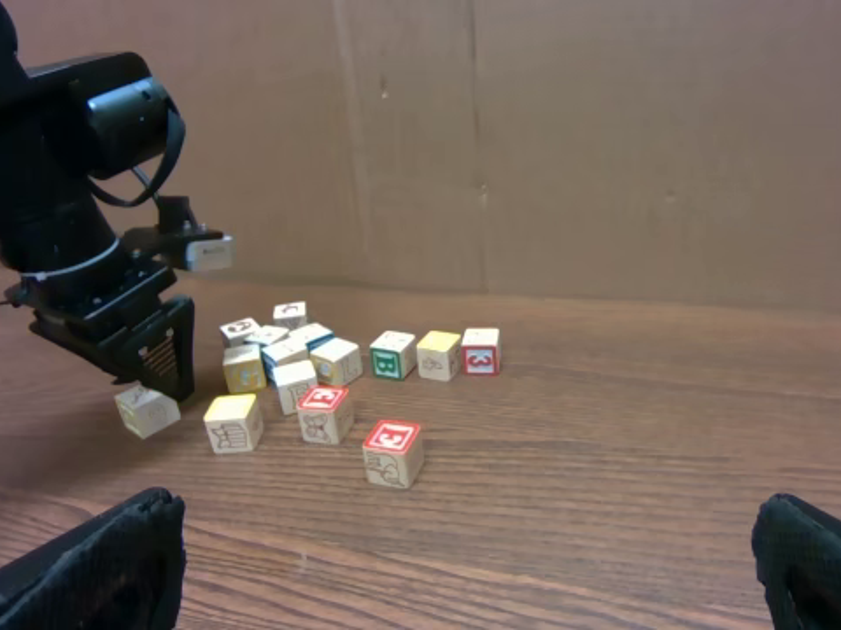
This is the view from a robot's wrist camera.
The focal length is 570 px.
Q: Distance from the end of the fingers to the green-faced cube @ (393,347), please. Give it in millimeters.
A: 398 millimeters
Q: Moving forward 900 millimeters along where it's aimed, does the hand stay short of the red-faced cube @ (482,338)? Write 1 for yes and 0 for no.
A: 0
